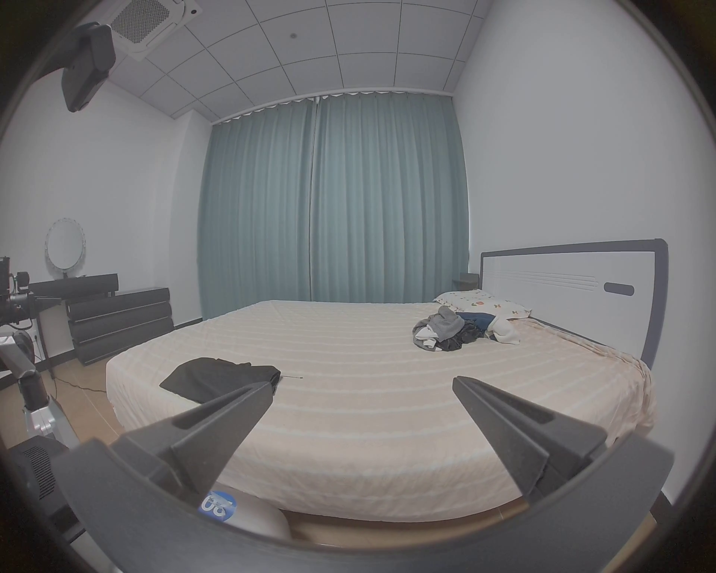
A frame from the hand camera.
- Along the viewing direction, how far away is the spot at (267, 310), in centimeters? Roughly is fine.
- 135 centimeters
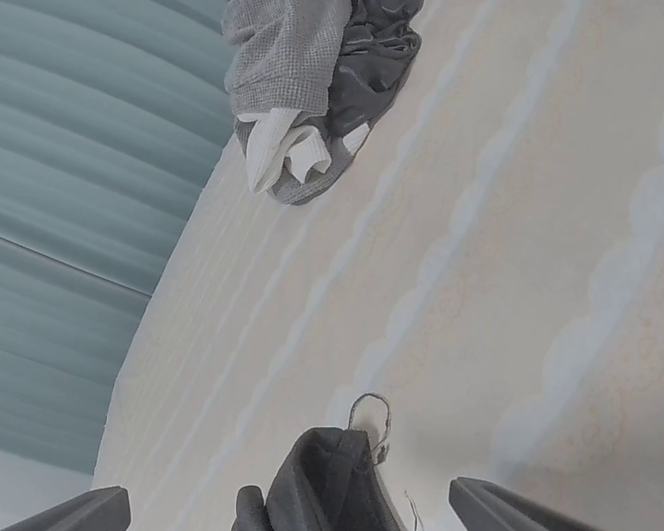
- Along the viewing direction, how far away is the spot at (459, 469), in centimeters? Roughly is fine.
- 11 centimeters
